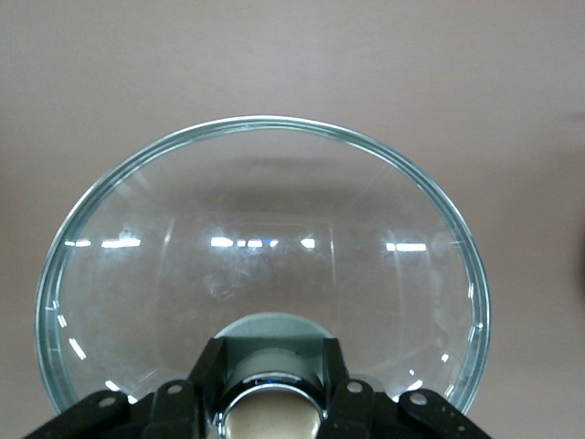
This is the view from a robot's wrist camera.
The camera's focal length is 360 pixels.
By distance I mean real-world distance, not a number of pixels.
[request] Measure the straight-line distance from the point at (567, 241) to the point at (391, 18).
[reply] 28.4 centimetres
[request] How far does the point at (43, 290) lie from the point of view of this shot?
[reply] 17.6 centimetres
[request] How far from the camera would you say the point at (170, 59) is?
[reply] 30.4 centimetres
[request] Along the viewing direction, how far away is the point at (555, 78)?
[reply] 31.9 centimetres
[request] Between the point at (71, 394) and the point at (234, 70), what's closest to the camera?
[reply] The point at (71, 394)
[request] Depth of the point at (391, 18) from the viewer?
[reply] 30.2 centimetres
